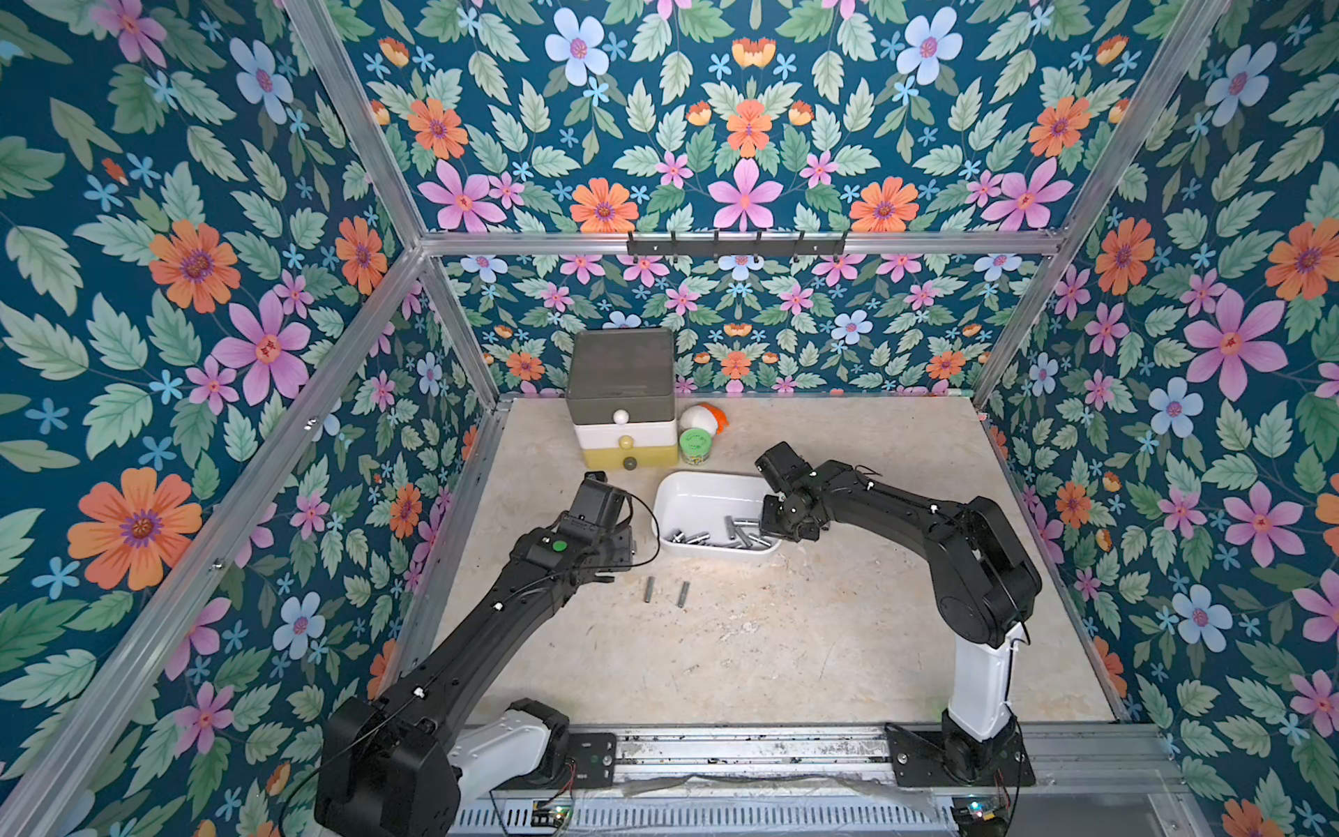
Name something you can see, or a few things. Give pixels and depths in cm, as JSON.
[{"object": "white orange ball toy", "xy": [705, 416], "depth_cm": 112.1}, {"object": "grey white yellow drawer box", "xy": [621, 394], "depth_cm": 94.2}]
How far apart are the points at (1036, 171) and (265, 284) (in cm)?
117.4
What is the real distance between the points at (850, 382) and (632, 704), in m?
0.845
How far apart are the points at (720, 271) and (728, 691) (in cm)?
76.4
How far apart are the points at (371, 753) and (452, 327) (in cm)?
86.1
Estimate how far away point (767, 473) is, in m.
0.802
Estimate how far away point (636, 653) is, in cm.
85.9
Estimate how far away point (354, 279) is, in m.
0.816
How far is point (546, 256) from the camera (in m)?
0.988
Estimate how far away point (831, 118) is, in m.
0.800
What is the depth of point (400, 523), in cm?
93.9
